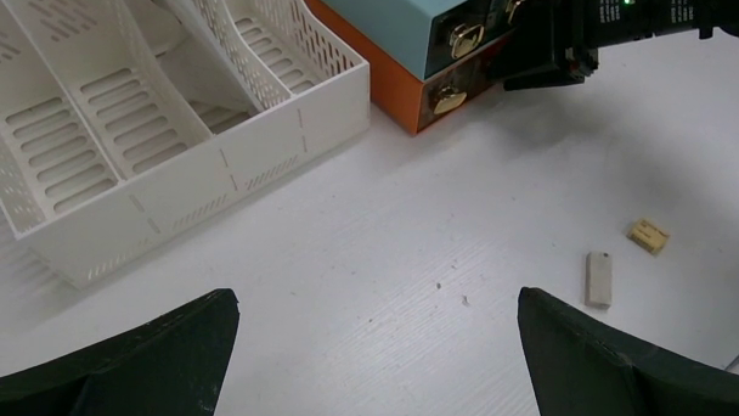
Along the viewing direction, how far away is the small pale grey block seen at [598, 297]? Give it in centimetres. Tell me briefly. Estimated at 43.2 cm.
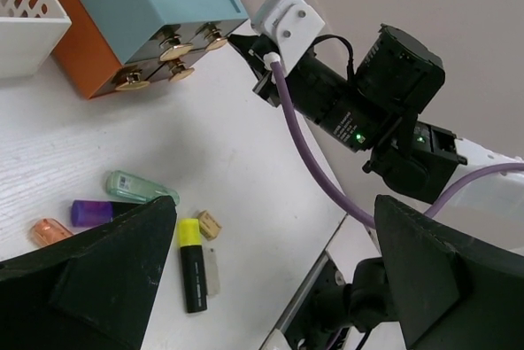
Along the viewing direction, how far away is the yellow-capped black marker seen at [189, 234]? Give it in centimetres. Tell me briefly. Estimated at 40.4 cm.
